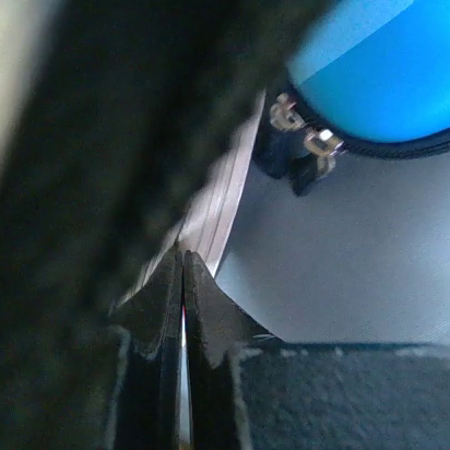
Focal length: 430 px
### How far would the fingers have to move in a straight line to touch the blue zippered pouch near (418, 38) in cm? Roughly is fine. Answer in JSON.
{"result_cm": 9}

